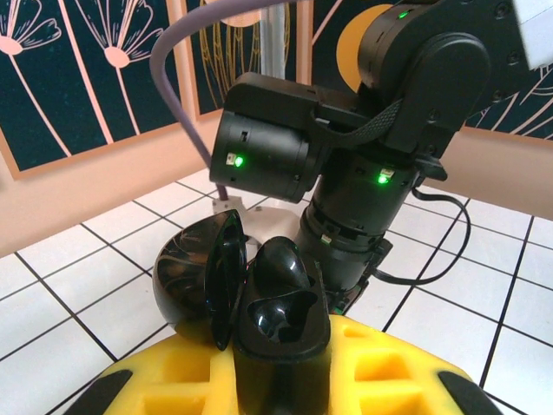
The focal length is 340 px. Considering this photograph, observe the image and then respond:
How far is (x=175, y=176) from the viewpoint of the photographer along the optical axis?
0.73 metres

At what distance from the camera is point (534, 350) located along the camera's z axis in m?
0.36

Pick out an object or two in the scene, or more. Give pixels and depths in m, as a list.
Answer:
- charging case (274, 305): 0.080 m

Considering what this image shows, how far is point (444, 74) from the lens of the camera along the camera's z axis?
15.2 centimetres

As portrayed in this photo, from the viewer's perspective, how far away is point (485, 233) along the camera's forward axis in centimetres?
54.2

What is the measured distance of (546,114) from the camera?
1.887 ft

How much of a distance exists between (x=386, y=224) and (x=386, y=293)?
0.799 ft

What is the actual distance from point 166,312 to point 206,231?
2.1 centimetres

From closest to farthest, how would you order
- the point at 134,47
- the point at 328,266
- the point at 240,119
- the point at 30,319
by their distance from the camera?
the point at 240,119
the point at 328,266
the point at 30,319
the point at 134,47

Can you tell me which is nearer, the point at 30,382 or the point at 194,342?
the point at 194,342

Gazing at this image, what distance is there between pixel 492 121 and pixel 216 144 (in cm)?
62.4

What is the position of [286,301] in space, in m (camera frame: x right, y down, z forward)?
(0.002, 0.022, 0.081)

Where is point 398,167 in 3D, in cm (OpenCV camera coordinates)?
(6.9, -2.3, 19.5)

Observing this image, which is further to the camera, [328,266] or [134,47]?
[134,47]

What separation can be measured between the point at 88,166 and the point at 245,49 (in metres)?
0.43

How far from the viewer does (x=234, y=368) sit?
68mm

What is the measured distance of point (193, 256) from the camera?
73 mm

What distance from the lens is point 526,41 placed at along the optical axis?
0.16 metres
